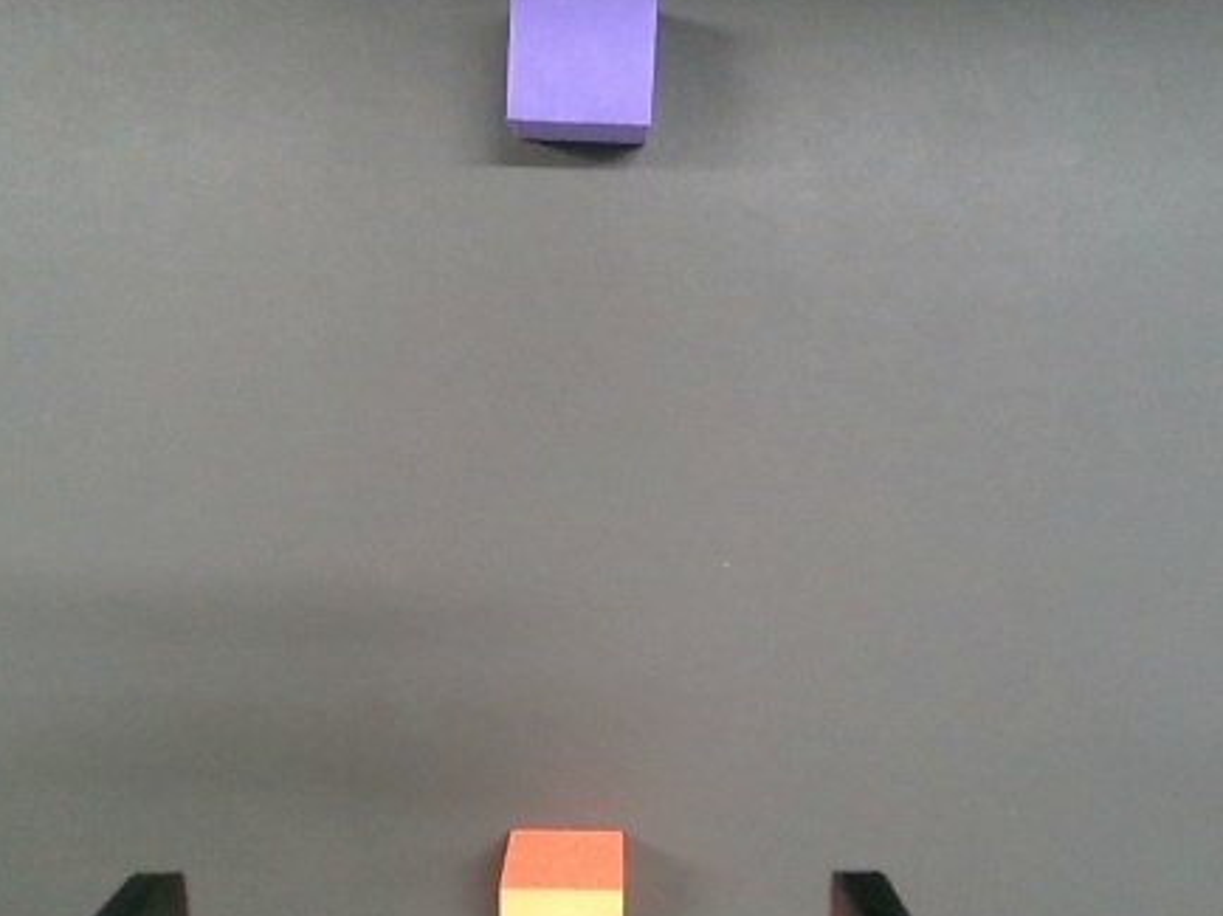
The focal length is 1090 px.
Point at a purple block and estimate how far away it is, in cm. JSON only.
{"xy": [581, 26], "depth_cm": 44.7}
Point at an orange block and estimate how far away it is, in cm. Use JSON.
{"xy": [562, 875], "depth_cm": 53.9}
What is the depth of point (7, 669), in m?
0.579
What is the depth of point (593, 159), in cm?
51.1
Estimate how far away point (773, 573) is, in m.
0.546
